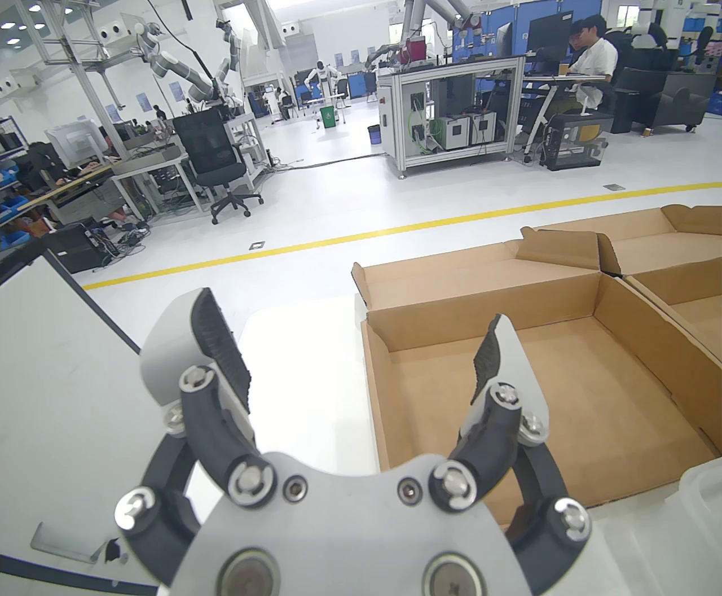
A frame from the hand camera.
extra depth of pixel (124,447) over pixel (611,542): 0.3 m
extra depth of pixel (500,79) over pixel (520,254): 2.3 m
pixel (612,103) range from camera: 2.5 m
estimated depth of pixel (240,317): 1.7 m
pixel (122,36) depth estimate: 2.9 m
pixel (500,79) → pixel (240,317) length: 3.6 m
